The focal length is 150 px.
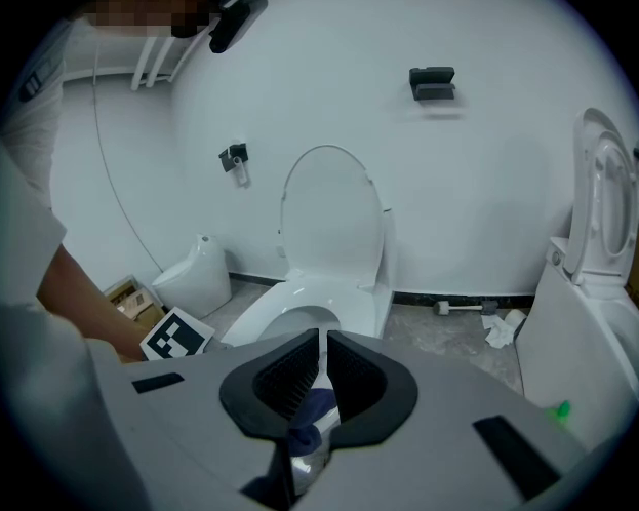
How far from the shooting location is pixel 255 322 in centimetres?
39.1

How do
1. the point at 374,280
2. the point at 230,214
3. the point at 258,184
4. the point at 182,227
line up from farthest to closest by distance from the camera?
1. the point at 182,227
2. the point at 230,214
3. the point at 258,184
4. the point at 374,280

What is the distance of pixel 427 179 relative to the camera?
0.514 metres

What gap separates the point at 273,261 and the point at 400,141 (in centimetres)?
107.6

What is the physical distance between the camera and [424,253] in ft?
2.138

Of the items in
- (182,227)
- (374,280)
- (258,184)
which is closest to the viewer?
(374,280)

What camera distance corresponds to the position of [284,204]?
0.522 meters

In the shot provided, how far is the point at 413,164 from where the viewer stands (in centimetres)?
51.4

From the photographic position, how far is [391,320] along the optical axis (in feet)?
2.435

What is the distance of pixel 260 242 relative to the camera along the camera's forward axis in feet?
3.719

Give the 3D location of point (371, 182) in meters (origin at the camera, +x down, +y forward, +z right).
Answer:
(-0.192, 0.369, 0.135)

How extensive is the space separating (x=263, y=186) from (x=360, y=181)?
0.728 m

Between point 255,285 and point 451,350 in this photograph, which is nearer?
point 451,350

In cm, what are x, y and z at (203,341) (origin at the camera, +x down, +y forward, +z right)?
(10.5, 15.2, -14.4)

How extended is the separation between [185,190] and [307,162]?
173.4 cm

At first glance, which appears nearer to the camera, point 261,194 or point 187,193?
point 261,194

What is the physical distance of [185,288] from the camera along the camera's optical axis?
0.907 m

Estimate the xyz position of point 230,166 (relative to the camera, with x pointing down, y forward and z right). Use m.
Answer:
(-0.555, 0.822, -0.562)

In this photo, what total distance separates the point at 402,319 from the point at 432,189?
64.9 cm

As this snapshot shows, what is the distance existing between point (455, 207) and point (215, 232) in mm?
1828

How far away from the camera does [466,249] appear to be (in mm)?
547

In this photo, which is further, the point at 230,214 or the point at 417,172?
the point at 230,214

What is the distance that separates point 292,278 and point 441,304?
76.8cm
